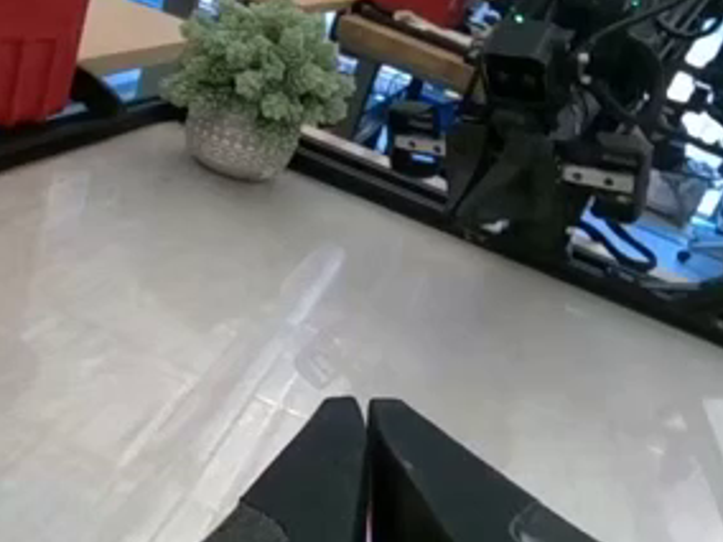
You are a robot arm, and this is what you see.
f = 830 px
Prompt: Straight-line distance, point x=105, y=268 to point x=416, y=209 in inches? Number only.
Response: 14.1

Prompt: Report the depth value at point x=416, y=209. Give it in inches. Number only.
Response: 30.4

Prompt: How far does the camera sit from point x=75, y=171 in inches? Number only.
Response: 23.7

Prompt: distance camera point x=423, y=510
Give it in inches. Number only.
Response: 2.9

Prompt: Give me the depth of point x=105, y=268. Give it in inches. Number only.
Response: 19.0

